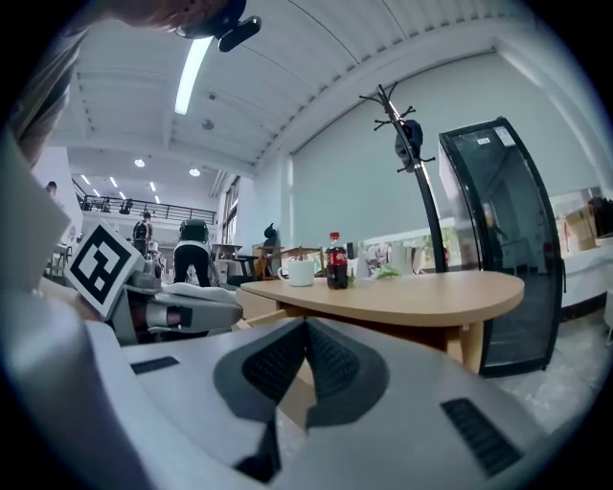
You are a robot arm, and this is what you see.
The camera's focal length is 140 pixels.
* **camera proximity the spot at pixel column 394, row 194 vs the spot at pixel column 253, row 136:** spot at pixel column 394, row 194
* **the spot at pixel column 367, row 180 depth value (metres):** 1.3
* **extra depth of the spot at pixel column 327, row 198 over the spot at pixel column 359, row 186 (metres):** 0.3
